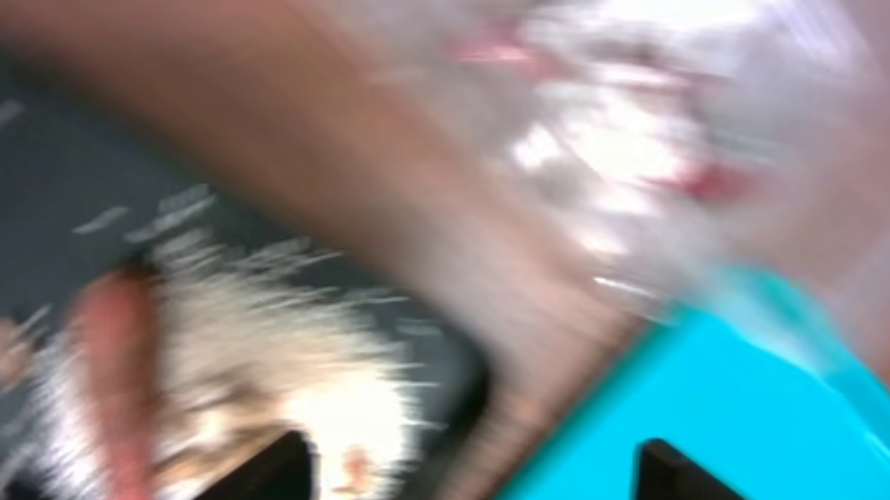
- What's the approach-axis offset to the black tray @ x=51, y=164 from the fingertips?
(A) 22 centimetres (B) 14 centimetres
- B
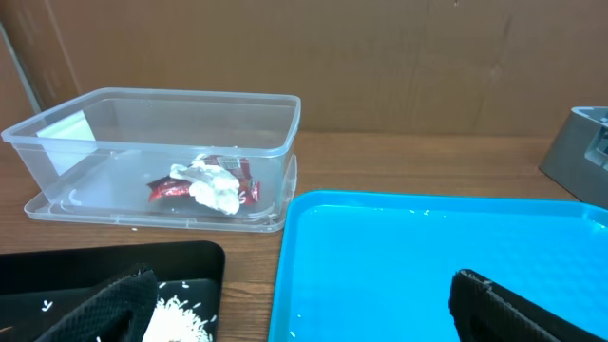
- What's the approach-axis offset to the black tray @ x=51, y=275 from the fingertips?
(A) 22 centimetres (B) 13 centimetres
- B
